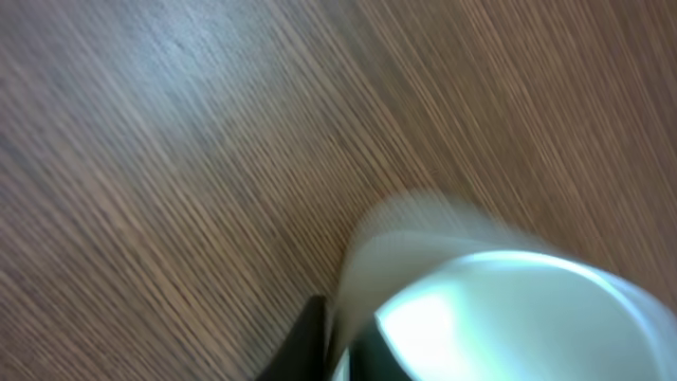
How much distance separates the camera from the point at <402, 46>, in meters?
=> 0.157 m
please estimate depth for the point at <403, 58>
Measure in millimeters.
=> 157 mm
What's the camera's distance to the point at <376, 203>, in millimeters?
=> 158 mm
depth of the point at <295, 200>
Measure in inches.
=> 5.8 in
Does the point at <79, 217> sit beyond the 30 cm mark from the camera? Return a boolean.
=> false
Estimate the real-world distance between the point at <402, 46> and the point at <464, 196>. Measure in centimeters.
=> 7.8 cm
